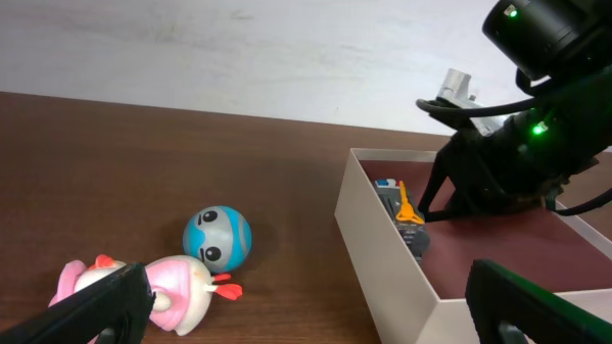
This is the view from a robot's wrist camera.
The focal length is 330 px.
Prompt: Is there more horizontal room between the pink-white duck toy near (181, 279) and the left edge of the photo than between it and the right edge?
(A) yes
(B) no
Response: B

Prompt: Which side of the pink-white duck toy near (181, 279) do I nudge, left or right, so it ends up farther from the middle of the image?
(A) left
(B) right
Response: B

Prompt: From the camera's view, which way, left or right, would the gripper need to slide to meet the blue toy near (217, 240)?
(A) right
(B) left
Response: B

